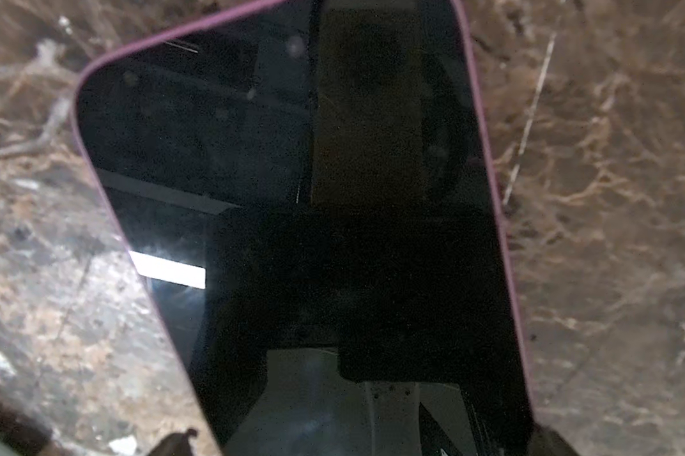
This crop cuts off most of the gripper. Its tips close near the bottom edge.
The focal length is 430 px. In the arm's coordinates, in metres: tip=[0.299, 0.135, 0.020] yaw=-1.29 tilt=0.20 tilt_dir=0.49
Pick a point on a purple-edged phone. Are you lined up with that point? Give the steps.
Purple-edged phone: pixel (312, 147)
Spot straight below the gripper: (356, 439)
Gap right in the image ~ -0.008 m
Gap up in the image ~ 0.063 m
Image right, in the arm's axes = (cos(yaw), sin(yaw)) = (cos(-1.29), sin(-1.29)) = (0.277, -0.961)
Image up, in the arm's axes = (-sin(yaw), cos(yaw)) = (0.961, 0.277)
Move = gap right * image right + gap up * image up = -0.008 * (0.277, -0.961) + 0.063 * (0.961, 0.277) = (0.058, 0.025) m
Goal = tip + move = (0.299, 0.135) + (0.058, 0.025) = (0.357, 0.160) m
Length of the move = sqrt(0.058**2 + 0.025**2) = 0.063 m
Lined up (within 0.02 m)? 0.063 >= 0.02, so no
